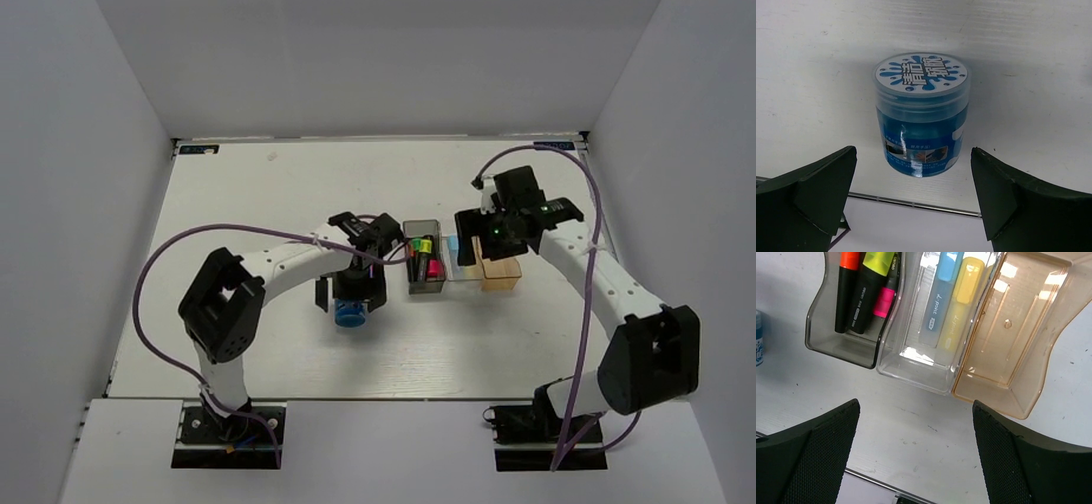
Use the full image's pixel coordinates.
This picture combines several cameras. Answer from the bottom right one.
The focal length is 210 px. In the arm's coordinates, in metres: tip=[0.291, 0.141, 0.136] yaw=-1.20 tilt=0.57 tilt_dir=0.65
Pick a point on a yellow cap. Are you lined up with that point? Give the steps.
Yellow cap: at (878, 262)
Going straight down, the gripper lands at: (936, 362)
Gap right in the picture ≈ -0.057 m
Gap up in the picture ≈ 0.109 m
Picture right, in the arm's axes = (cos(yaw), sin(yaw)) = (cos(-1.20), sin(-1.20)) = (0.362, -0.932)
Picture up, in the arm's axes = (-sin(yaw), cos(yaw)) = (0.932, 0.362)
Move = gap right · picture right + gap up · picture up = -0.057 · (0.362, -0.932) + 0.109 · (0.932, 0.362) = (0.081, 0.093) m
Target = tip + move = (0.291, 0.141) + (0.081, 0.093) = (0.372, 0.234) m
Length of the move = √(0.081² + 0.093²) = 0.123 m
Lined up (within 0.02 m)? 0.123 ≥ 0.02, so no
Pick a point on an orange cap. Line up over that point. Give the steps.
Orange cap: at (849, 259)
Going straight down, the gripper lands at: (936, 362)
Gap right in the picture ≈ -0.090 m
Gap up in the picture ≈ 0.114 m
Picture right, in the arm's axes = (cos(yaw), sin(yaw)) = (cos(-1.20), sin(-1.20)) = (0.362, -0.932)
Picture up, in the arm's axes = (-sin(yaw), cos(yaw)) = (0.932, 0.362)
Move = gap right · picture right + gap up · picture up = -0.090 · (0.362, -0.932) + 0.114 · (0.932, 0.362) = (0.074, 0.125) m
Target = tip + move = (0.291, 0.141) + (0.074, 0.125) = (0.365, 0.266) m
Length of the move = √(0.074² + 0.125²) = 0.145 m
Lined up before moving (within 0.02 m)? 0.145 ≥ 0.02, so no
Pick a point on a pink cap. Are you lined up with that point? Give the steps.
Pink cap: at (883, 301)
Going straight down, the gripper lands at: (936, 362)
Gap right in the picture ≈ -0.059 m
Gap up in the picture ≈ 0.072 m
Picture right, in the arm's axes = (cos(yaw), sin(yaw)) = (cos(-1.20), sin(-1.20)) = (0.362, -0.932)
Picture up, in the arm's axes = (-sin(yaw), cos(yaw)) = (0.932, 0.362)
Move = gap right · picture right + gap up · picture up = -0.059 · (0.362, -0.932) + 0.072 · (0.932, 0.362) = (0.046, 0.081) m
Target = tip + move = (0.291, 0.141) + (0.046, 0.081) = (0.337, 0.222) m
Length of the move = √(0.046² + 0.081²) = 0.093 m
Lined up (within 0.02 m)? 0.093 ≥ 0.02, so no
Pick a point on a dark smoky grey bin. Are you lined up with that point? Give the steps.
Dark smoky grey bin: at (842, 346)
Going straight down, the gripper lands at: (936, 362)
Gap right in the picture ≈ -0.108 m
Gap up in the picture ≈ 0.023 m
Picture right, in the arm's axes = (cos(yaw), sin(yaw)) = (cos(-1.20), sin(-1.20)) = (0.362, -0.932)
Picture up, in the arm's axes = (-sin(yaw), cos(yaw)) = (0.932, 0.362)
Move = gap right · picture right + gap up · picture up = -0.108 · (0.362, -0.932) + 0.023 · (0.932, 0.362) = (-0.018, 0.109) m
Target = tip + move = (0.291, 0.141) + (-0.018, 0.109) = (0.273, 0.250) m
Length of the move = √((-0.018)² + 0.109²) = 0.110 m
Lined up (within 0.02 m)? 0.110 ≥ 0.02, so no
